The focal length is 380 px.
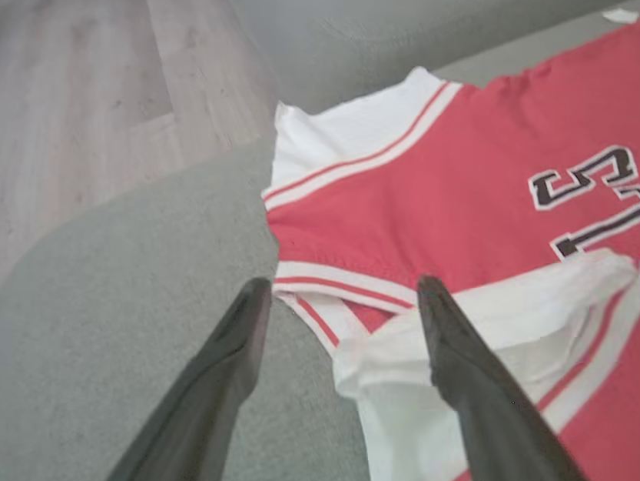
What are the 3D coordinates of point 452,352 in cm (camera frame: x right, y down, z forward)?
(2.8, 2.4, 7.7)

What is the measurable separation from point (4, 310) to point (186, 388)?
281 millimetres

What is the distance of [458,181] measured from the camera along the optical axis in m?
0.214

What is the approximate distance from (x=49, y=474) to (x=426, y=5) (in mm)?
516

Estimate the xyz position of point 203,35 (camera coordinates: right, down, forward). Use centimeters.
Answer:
(-37.6, -66.3, 125.8)

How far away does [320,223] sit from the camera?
0.216 metres

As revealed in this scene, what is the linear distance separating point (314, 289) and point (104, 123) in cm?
109.8

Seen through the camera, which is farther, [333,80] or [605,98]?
[333,80]

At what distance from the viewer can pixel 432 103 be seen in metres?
0.258

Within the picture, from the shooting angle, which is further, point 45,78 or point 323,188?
point 45,78

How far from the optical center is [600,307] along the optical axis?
143 mm

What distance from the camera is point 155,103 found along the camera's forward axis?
3.505 ft

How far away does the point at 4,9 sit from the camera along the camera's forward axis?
1817mm

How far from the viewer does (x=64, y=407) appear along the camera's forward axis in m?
0.201

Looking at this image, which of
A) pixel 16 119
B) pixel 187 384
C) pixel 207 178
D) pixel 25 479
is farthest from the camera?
pixel 16 119

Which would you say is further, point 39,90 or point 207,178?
point 39,90

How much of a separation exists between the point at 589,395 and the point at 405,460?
2.98 inches

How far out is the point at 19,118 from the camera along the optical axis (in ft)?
3.841

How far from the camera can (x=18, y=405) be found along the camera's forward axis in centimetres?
21.3

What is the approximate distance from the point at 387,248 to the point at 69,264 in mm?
226

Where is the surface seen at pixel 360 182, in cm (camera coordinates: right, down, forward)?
(2.5, -3.5, 22.6)

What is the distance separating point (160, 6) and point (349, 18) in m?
1.341

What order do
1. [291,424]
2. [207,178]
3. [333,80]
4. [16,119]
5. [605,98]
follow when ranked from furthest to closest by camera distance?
[16,119]
[333,80]
[207,178]
[605,98]
[291,424]
